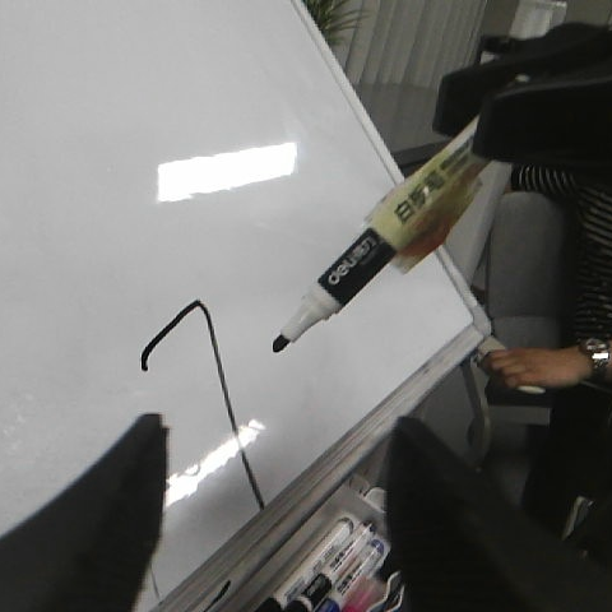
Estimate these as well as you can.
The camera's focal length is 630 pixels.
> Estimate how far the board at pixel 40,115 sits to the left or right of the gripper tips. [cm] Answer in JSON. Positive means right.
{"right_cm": -12.3}
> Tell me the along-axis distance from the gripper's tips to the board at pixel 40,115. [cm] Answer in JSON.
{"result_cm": 24.8}
